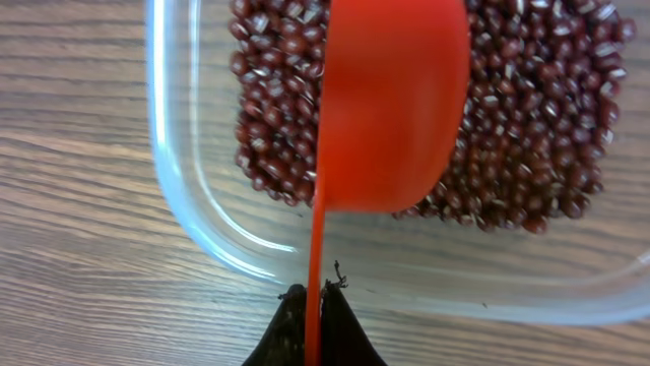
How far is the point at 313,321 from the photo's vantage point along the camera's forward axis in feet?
0.231

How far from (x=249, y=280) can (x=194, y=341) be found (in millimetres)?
56

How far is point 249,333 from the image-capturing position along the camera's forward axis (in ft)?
0.623

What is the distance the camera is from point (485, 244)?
165 millimetres

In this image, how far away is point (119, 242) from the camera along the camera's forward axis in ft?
0.598

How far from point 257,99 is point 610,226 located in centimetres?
17.5

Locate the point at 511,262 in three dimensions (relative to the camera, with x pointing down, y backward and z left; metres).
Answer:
(0.041, -0.166, -0.096)

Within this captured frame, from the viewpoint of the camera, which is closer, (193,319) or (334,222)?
(334,222)

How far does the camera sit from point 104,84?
16.1cm

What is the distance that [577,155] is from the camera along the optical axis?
11.9 centimetres

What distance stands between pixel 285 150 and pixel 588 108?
0.110 m

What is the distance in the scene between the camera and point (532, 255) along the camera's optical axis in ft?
0.539

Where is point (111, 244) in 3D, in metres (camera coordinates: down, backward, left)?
(0.035, -0.183, 0.118)

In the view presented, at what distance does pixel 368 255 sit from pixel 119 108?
0.146 m

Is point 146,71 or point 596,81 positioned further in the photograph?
point 146,71

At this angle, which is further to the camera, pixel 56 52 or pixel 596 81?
pixel 56 52

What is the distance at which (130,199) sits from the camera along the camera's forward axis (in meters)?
0.175
